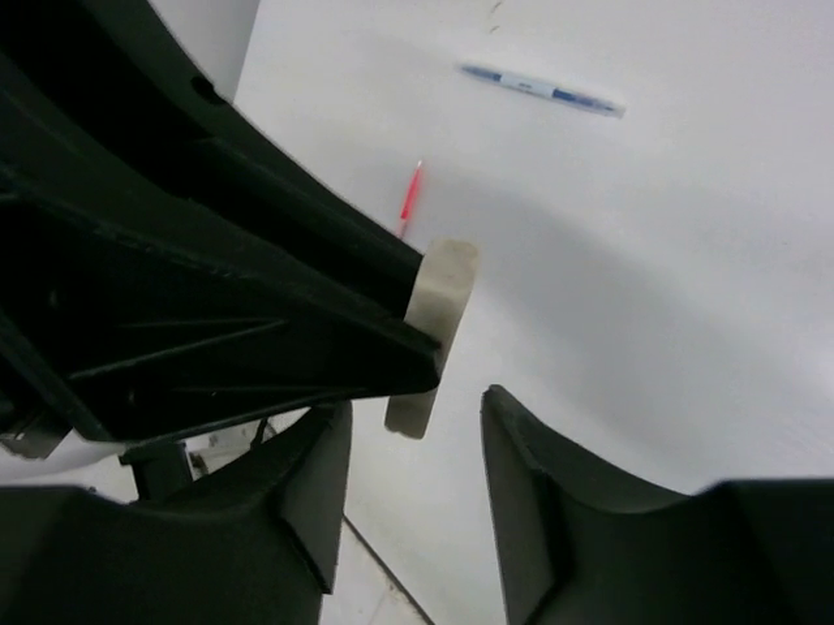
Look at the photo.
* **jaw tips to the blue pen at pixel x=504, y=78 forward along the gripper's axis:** 31.6 cm.
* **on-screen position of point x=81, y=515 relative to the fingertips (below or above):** Below.
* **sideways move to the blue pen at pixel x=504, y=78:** 6.6 cm right.
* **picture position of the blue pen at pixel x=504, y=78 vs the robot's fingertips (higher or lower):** Higher.
